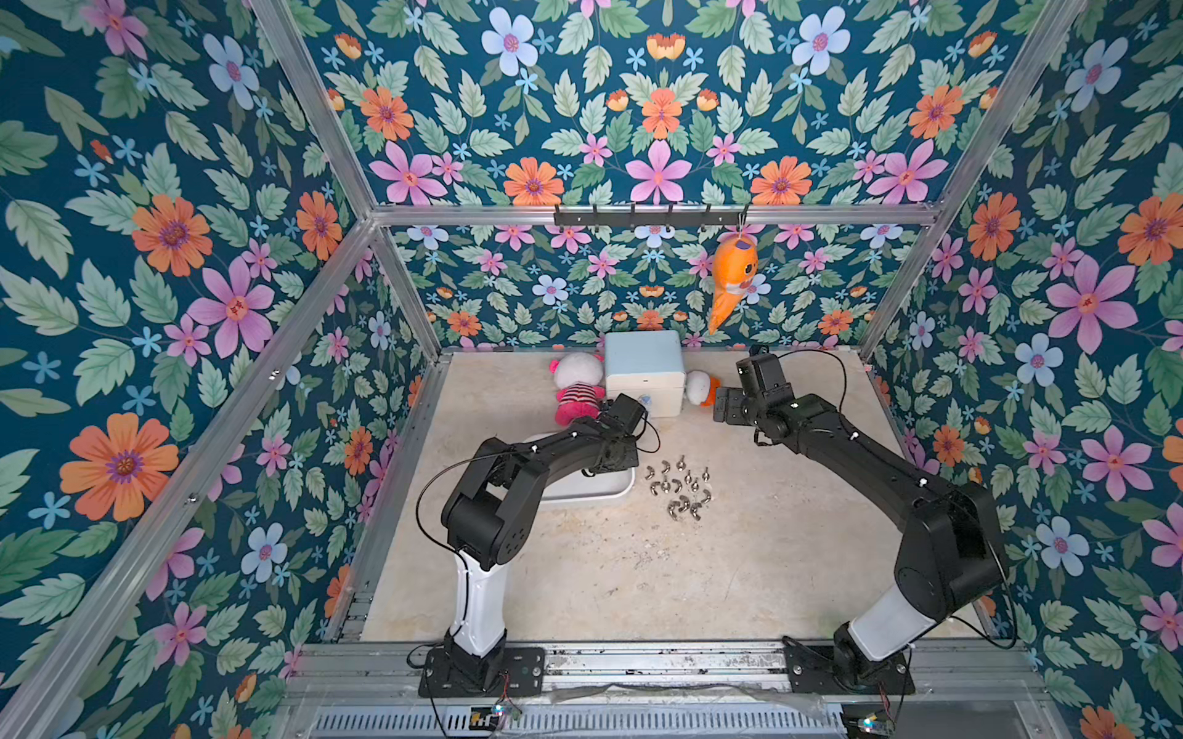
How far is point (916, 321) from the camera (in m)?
1.06
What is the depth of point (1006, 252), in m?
0.81
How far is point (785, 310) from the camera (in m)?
1.17
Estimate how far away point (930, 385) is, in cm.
101.6
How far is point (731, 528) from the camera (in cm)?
91.8
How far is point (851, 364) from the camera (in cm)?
121.2
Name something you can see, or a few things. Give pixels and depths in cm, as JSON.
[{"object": "black hook rail", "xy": [707, 219], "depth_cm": 93.4}, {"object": "orange hanging fish plush", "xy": [736, 254], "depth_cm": 93.5}]
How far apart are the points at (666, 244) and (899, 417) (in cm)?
71.8
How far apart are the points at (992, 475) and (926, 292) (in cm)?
42.0
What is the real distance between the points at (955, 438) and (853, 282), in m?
0.42
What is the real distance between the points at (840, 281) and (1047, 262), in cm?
41.0
